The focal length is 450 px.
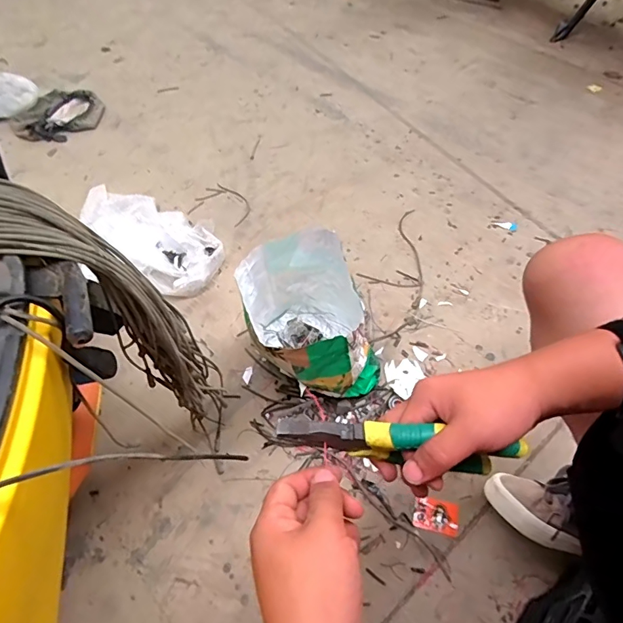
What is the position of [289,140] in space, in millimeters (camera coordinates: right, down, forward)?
(-70, -545, 1427)

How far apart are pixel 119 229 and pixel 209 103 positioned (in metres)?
0.721

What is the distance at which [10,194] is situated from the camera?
1.273 feet

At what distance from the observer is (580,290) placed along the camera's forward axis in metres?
0.420

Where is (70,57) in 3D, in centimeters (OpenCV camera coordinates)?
(-105.5, -111.2, 196.7)

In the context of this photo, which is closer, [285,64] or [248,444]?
[248,444]

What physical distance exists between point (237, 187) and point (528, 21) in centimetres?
141.1

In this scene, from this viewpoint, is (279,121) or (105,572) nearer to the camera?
(105,572)

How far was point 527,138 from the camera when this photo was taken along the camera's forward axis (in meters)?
1.301

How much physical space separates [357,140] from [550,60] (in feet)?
2.602

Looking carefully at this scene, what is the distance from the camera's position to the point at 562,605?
1.903ft

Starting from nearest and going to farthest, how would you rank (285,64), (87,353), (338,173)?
(87,353) < (338,173) < (285,64)

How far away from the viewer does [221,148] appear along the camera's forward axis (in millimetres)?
1421

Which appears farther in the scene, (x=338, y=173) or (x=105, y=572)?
(x=338, y=173)

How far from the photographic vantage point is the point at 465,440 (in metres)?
0.315

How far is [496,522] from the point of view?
71.7 centimetres

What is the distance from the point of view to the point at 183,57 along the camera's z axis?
1.840 meters

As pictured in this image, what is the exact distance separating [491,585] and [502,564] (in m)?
0.034

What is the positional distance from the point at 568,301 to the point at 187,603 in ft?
2.241

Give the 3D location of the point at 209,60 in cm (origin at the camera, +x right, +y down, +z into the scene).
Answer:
(-40.7, -100.1, 179.3)

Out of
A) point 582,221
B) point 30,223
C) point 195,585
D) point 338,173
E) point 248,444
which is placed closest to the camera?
point 30,223

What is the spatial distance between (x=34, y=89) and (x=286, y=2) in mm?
1172

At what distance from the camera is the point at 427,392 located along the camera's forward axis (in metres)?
0.351
